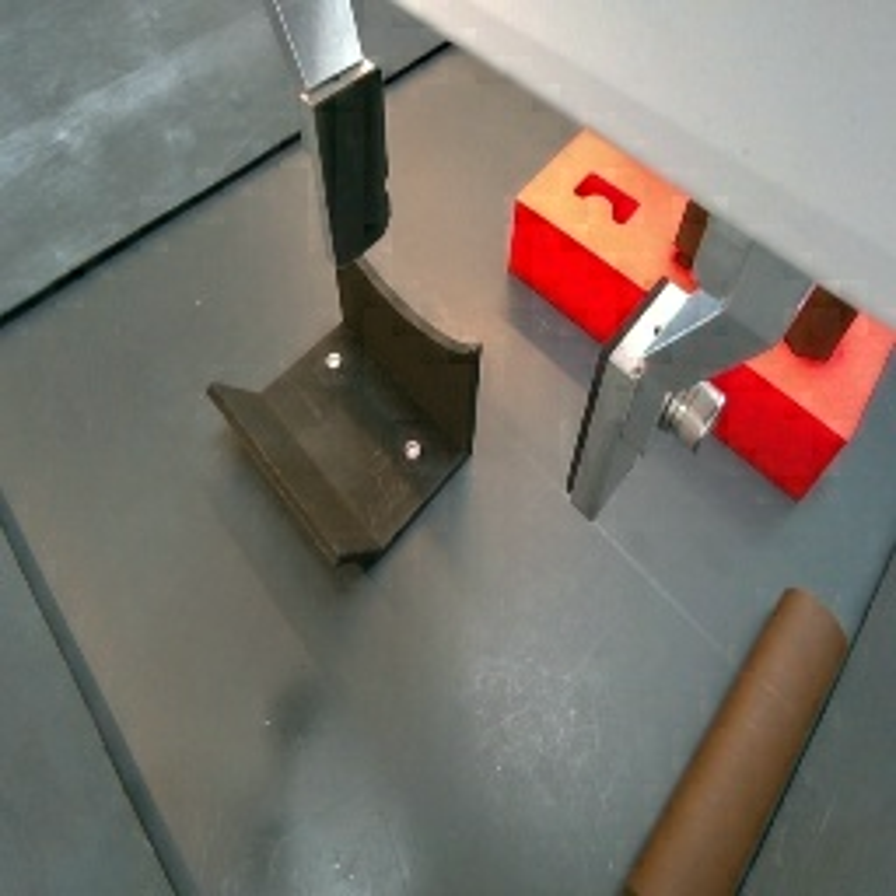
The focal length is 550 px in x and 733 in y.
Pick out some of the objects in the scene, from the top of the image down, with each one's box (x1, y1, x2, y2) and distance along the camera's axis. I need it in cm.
1. red block: [511, 133, 693, 343], 36.7 cm
2. black plastic bracket: [210, 262, 480, 564], 35.1 cm
3. brown cylinder: [784, 287, 858, 360], 30.4 cm
4. red block: [714, 315, 892, 497], 31.3 cm
5. brown cylinder: [626, 588, 847, 896], 23.8 cm

